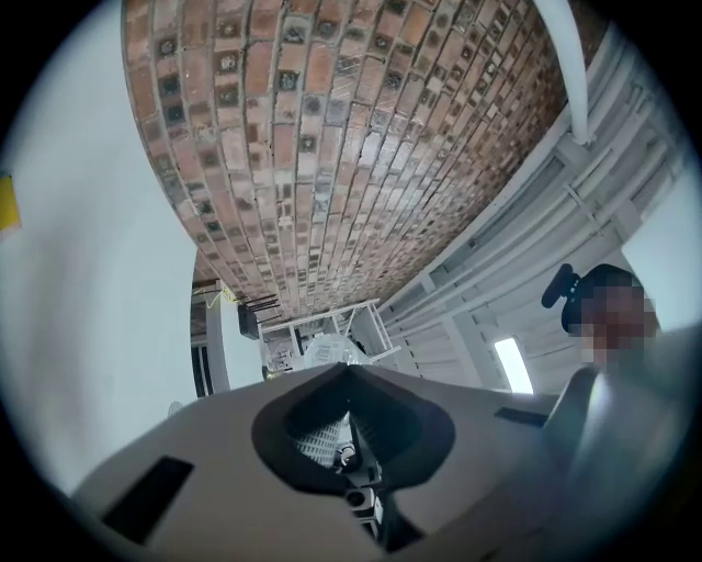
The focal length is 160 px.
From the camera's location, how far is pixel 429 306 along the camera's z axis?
223.5cm

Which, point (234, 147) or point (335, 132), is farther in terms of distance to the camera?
point (335, 132)

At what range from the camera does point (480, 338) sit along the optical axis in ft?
6.279

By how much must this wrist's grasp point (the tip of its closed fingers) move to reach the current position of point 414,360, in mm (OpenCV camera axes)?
(1523, 1900, 3372)

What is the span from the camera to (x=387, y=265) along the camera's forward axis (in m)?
1.439

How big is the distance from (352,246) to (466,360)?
215.8cm

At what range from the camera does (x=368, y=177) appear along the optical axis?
0.597m

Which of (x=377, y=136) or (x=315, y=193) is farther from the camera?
(x=315, y=193)

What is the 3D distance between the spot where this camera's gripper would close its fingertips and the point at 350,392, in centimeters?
2.7

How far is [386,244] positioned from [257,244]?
2.614 ft

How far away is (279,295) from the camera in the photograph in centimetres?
121.8

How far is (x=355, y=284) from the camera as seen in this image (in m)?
1.584

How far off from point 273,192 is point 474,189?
1162 mm

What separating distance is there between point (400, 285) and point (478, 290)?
1.096 meters

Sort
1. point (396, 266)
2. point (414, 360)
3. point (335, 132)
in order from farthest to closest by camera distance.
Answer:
point (414, 360) → point (396, 266) → point (335, 132)

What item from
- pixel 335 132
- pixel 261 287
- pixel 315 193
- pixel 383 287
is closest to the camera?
pixel 335 132

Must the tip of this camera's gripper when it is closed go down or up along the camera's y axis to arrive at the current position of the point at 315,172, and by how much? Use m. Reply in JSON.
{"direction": "up", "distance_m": 0.410}

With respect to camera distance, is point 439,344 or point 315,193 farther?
point 439,344

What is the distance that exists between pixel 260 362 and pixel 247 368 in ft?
1.183

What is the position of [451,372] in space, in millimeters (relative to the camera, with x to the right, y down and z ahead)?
(1889, 1760, 2514)

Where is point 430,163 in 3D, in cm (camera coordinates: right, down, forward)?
(36.2, -50.2, 60.5)

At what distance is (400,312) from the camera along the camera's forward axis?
2.989 metres

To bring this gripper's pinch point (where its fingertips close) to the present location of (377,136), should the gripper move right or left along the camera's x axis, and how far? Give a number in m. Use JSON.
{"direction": "right", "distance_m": 0.091}

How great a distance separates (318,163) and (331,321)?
6.314 ft

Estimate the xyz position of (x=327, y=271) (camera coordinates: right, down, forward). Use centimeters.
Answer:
(-14.6, -3.6, 115.8)

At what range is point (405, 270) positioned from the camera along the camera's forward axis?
1728mm

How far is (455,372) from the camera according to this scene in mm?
2425
